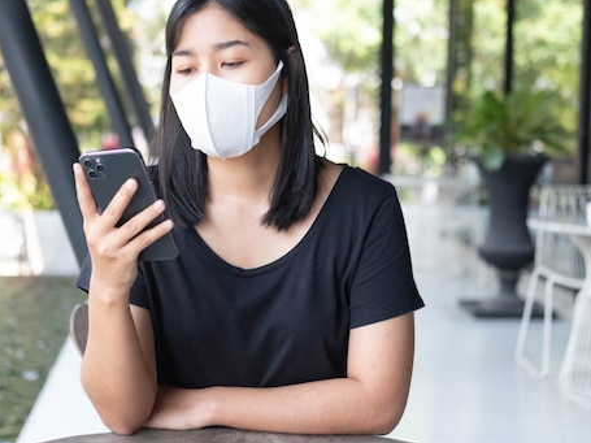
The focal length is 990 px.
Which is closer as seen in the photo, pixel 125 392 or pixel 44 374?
pixel 125 392

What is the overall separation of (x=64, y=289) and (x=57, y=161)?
4690mm

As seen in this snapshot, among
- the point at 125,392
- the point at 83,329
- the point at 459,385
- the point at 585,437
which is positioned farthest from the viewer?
the point at 459,385

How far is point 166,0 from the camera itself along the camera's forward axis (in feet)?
29.8

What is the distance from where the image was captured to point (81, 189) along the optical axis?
1.17 meters

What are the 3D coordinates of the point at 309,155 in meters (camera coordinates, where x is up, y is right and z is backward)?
(0.10, 0.02, -1.46)

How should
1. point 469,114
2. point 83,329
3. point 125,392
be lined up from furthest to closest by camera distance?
point 469,114
point 83,329
point 125,392

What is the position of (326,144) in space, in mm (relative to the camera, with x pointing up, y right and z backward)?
(122, 50, -1579)

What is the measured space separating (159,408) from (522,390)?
320 cm

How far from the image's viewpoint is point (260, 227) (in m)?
1.41

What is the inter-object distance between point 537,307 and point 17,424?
3240 mm

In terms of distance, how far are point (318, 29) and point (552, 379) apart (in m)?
7.13

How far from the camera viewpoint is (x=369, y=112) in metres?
8.93

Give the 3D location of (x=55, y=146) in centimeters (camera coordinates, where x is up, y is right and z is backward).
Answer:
(15, -49, -201)

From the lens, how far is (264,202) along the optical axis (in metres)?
1.44

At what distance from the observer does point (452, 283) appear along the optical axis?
7270 mm

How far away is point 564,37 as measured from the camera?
25.6ft

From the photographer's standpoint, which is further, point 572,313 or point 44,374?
point 572,313

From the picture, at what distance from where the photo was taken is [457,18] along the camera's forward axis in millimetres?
8459

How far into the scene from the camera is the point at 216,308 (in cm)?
139

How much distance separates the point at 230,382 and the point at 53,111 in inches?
33.0

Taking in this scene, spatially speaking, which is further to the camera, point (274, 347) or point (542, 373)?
point (542, 373)

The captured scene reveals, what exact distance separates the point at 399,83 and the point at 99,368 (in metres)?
7.08
